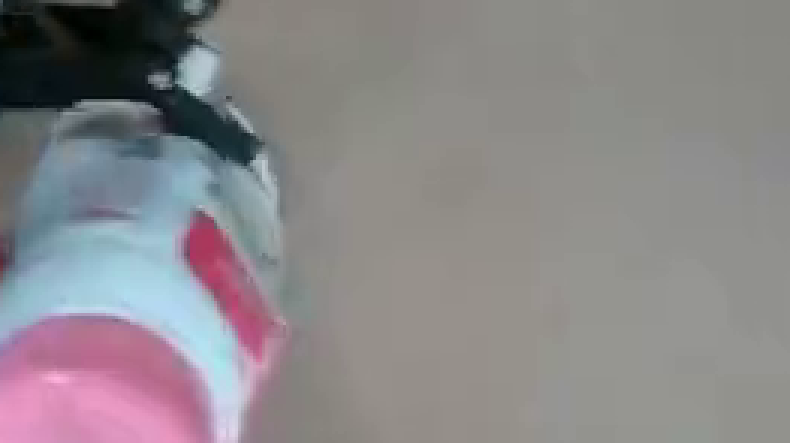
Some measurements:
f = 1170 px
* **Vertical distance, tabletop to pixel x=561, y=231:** 0 centimeters.
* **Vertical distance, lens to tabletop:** 35 centimeters.
